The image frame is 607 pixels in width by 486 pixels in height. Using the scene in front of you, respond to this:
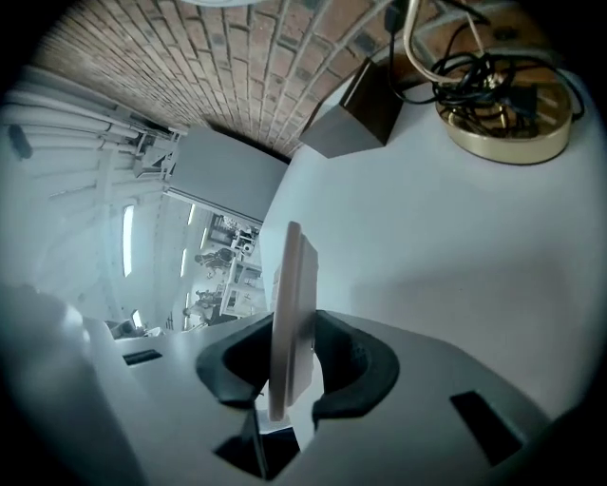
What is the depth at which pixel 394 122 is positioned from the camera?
6.66 inches

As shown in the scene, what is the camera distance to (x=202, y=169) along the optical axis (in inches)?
32.17

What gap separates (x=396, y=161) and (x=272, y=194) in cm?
98.8

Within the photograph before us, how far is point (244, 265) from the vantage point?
2.448m

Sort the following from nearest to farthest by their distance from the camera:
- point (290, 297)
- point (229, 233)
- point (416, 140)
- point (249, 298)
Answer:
point (290, 297), point (416, 140), point (249, 298), point (229, 233)

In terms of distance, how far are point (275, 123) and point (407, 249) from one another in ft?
2.404

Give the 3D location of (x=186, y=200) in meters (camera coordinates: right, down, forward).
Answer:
(-0.872, -0.317, 0.869)

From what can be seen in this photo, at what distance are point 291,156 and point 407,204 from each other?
1034 mm

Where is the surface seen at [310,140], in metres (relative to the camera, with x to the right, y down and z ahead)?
(0.016, -0.235, 0.287)

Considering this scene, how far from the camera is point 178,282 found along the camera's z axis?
10.362ft

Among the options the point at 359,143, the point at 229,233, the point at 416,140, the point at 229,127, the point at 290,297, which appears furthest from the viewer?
the point at 229,233

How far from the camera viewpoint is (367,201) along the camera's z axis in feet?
0.647

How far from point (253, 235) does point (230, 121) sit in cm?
477.2

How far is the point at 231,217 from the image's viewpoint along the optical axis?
1023mm

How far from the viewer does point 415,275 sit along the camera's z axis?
0.116 metres

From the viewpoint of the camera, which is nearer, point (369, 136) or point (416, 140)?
point (416, 140)

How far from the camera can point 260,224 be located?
3.657 ft

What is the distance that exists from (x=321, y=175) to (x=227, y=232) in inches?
206.37

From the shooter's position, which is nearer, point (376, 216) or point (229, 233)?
point (376, 216)

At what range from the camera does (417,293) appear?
0.359ft

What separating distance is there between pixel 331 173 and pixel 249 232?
5209 mm

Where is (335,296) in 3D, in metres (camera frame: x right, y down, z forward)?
(0.046, 0.075, 0.194)

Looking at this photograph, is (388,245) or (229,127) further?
(229,127)
